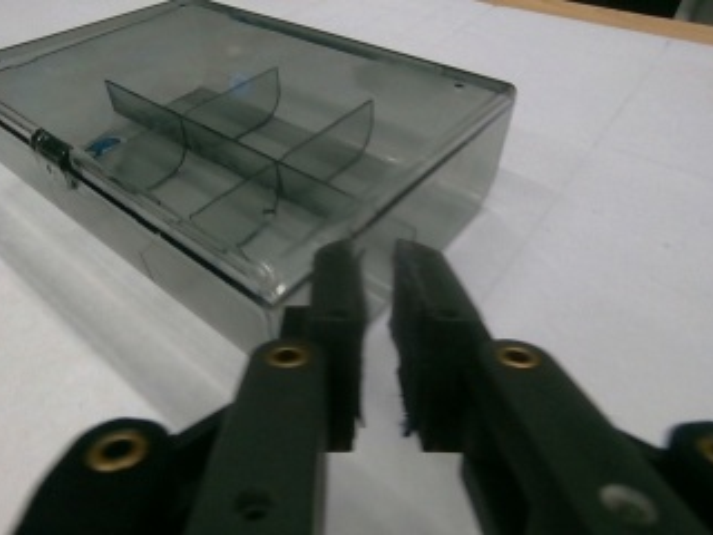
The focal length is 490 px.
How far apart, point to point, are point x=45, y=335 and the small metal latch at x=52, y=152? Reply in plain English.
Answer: The segment joining point x=45, y=335 and the small metal latch at x=52, y=152 has a length of 60 mm.
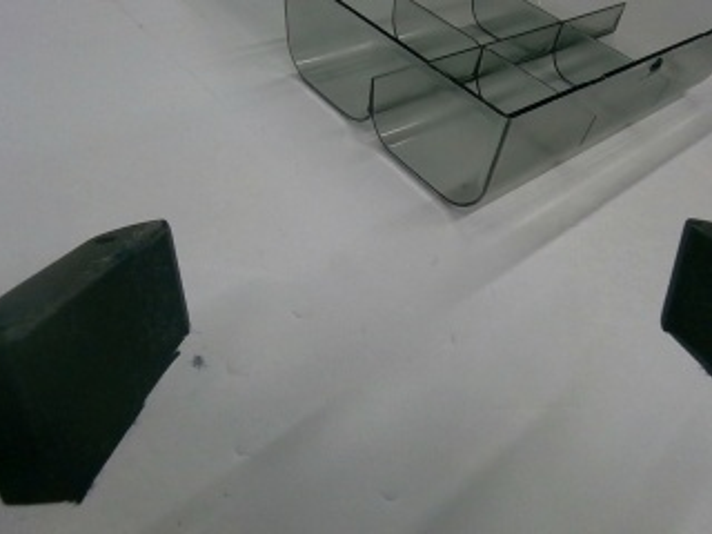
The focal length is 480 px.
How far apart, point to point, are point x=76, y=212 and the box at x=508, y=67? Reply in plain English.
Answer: The segment joining point x=76, y=212 and the box at x=508, y=67 has a length of 192 mm.
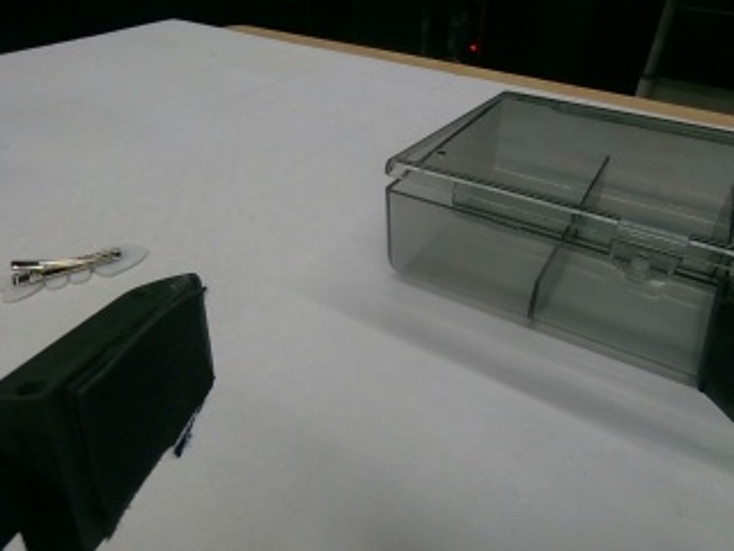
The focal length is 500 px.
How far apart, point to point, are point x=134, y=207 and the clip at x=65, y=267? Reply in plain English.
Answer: The segment joining point x=134, y=207 and the clip at x=65, y=267 has a length of 53 mm.
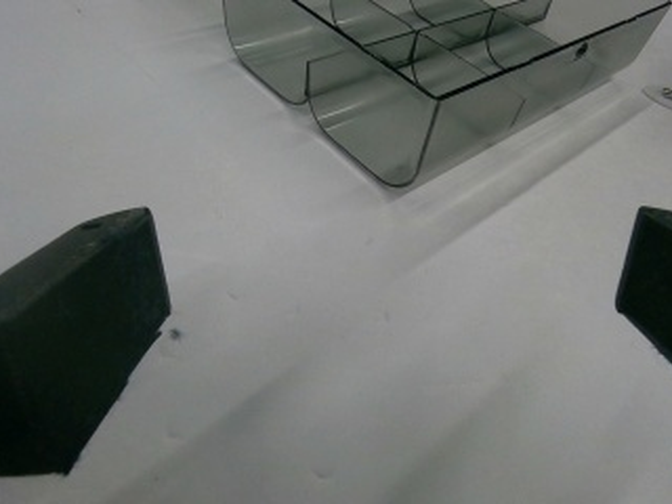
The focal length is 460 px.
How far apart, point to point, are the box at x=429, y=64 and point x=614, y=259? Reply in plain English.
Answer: The segment joining the box at x=429, y=64 and point x=614, y=259 has a length of 128 mm.
